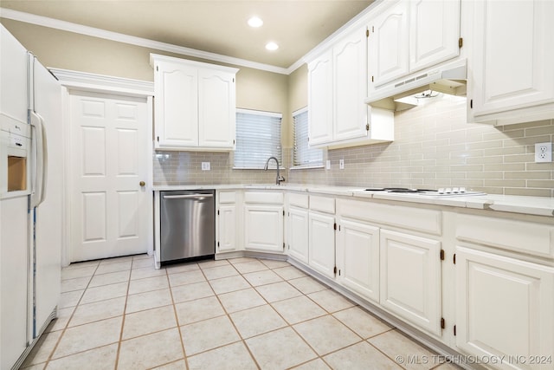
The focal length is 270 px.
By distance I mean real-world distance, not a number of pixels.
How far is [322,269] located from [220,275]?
108 cm

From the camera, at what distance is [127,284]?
103 inches

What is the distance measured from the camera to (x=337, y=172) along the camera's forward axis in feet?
10.8

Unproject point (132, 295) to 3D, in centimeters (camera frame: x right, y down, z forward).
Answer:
(-127, 97, 239)

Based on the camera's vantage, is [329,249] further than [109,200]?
No

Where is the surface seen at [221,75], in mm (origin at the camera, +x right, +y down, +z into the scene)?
(-719, -1404, 3500)

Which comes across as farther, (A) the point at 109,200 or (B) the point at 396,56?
(A) the point at 109,200

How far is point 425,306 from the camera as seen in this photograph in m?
1.60

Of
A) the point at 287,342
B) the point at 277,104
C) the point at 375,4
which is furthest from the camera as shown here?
the point at 277,104

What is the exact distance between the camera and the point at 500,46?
152 centimetres

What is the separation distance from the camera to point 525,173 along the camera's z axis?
1.64 m

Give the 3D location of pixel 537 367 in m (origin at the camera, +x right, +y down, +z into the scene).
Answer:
(1.09, 0.76, 1.14)

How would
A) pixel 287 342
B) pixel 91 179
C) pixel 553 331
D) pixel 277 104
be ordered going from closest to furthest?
1. pixel 553 331
2. pixel 287 342
3. pixel 91 179
4. pixel 277 104

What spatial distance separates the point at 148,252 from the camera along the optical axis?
11.7ft

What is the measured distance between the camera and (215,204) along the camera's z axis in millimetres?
3297

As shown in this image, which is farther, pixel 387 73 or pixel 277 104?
pixel 277 104

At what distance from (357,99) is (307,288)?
1.81 meters

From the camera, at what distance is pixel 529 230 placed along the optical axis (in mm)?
1152

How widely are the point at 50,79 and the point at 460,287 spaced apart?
280 cm

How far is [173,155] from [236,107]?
1.15 meters

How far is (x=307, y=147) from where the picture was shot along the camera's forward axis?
3.89 m

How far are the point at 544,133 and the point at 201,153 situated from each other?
337 cm

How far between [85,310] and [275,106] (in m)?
3.41
